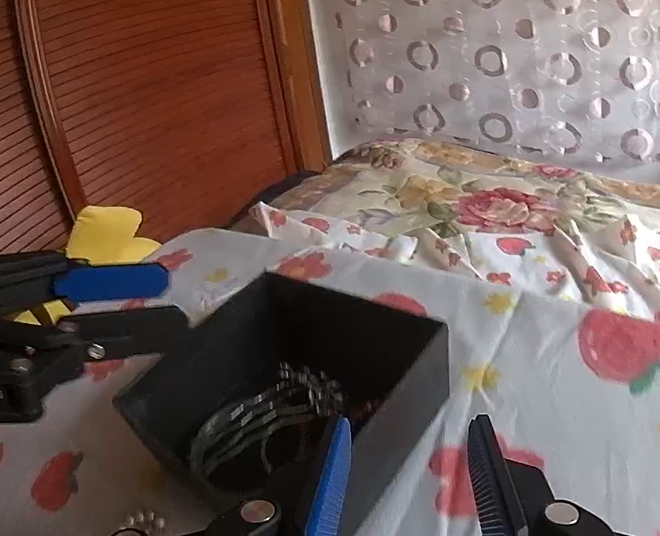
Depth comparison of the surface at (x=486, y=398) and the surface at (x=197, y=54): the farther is the surface at (x=197, y=54).
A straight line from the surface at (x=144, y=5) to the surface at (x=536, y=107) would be 160 cm long.
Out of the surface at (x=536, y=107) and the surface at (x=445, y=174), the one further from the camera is the surface at (x=536, y=107).
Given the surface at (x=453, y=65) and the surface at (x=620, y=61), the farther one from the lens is the surface at (x=453, y=65).
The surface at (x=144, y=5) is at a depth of 84 cm.
